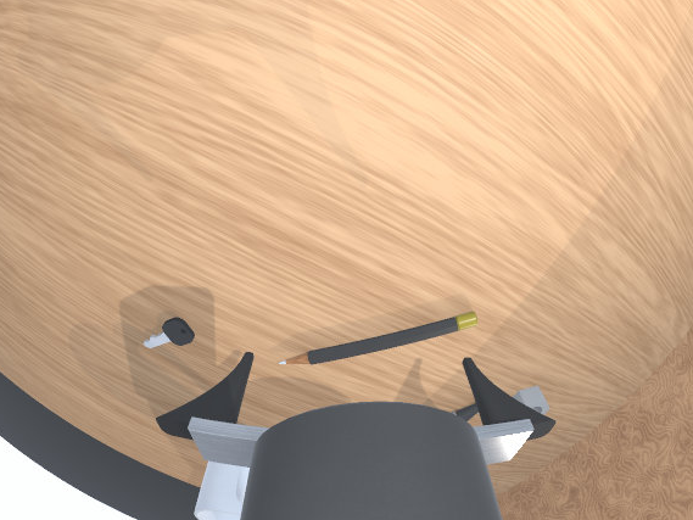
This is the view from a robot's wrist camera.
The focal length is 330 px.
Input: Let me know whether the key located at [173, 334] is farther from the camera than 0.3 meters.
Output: Nope
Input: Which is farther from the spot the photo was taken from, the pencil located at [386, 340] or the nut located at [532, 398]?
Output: nut
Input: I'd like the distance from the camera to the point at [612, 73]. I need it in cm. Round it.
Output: 12
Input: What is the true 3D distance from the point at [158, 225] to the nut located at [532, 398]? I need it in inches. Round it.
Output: 12
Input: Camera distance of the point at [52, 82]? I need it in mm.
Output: 122
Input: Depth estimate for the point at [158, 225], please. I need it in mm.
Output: 168
